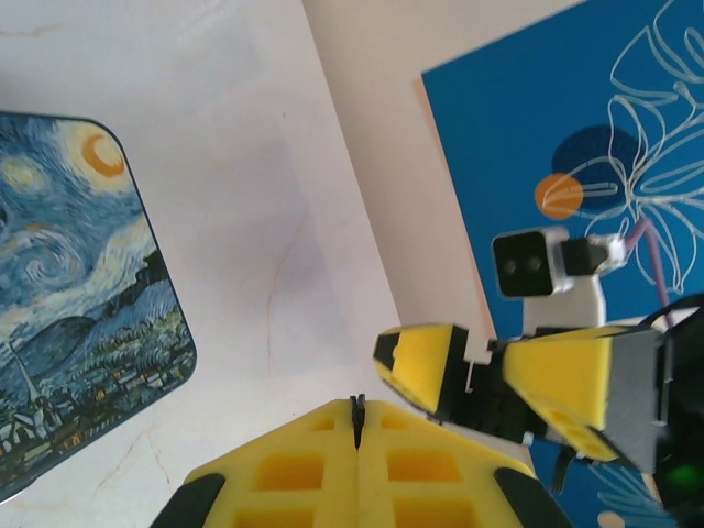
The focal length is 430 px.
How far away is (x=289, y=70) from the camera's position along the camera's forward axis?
54.4 cm

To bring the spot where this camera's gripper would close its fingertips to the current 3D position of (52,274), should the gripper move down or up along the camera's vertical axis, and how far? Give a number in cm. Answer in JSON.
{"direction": "up", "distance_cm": 3.1}

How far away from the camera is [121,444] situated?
9.62 inches

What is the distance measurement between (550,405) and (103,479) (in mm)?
230

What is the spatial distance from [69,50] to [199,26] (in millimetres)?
156

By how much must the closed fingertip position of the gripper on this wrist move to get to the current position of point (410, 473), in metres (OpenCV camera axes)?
(0.008, 0.001, -0.021)

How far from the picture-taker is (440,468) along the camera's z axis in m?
0.072

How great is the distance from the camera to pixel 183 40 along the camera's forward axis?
14.83 inches

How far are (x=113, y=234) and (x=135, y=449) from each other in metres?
0.138

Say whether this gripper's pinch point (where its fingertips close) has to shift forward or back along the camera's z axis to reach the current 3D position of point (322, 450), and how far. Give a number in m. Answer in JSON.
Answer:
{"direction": "back", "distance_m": 0.022}

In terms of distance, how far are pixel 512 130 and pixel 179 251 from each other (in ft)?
1.587

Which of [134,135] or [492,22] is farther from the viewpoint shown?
[492,22]

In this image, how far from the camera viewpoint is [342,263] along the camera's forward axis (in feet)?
1.788

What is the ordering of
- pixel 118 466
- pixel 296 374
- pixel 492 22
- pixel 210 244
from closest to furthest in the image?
pixel 118 466
pixel 210 244
pixel 296 374
pixel 492 22

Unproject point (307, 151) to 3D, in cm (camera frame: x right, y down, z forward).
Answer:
(-5.6, -13.8, 53.4)

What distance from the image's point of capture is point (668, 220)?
54.9 cm

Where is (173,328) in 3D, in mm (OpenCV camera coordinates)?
(-85, 31, 205)

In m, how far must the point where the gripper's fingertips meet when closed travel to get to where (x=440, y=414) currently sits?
0.196

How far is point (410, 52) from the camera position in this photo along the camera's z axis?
2.076 feet

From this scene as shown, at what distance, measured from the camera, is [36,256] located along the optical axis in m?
0.159

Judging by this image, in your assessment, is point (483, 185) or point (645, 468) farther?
point (483, 185)

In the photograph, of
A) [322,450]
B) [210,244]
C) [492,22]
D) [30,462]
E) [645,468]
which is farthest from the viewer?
[492,22]

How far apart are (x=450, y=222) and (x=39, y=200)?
0.564 m

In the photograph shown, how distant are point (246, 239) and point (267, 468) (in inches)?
13.18

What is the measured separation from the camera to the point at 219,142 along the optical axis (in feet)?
1.271

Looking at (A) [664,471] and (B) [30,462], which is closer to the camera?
(B) [30,462]

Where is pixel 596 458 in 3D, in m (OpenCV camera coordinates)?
(0.102, 0.081, 0.179)
